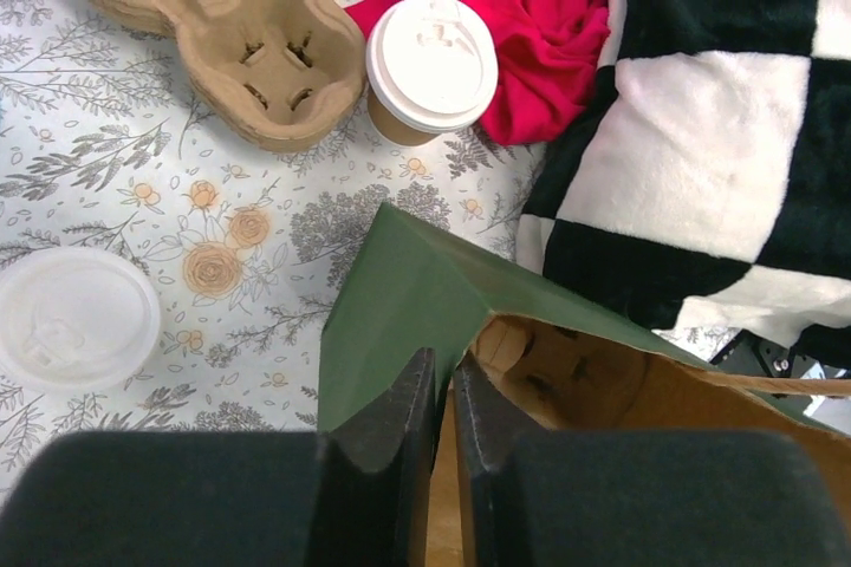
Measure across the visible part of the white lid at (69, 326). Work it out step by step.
Physical span ≈ 8.9 cm
Edge pixels: (69, 247), (69, 390)
Span in the image = 390 - 247 = 143 px
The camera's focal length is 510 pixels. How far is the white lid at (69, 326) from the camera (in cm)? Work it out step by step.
Depth = focal length × physical span / span in the image = 510 × 8.9 / 143 = 31.7 cm
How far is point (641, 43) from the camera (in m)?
0.401
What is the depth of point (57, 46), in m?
0.344
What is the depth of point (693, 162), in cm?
35.6
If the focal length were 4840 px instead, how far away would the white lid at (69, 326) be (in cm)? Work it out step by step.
Depth = focal length × physical span / span in the image = 4840 × 8.9 / 143 = 301.2 cm
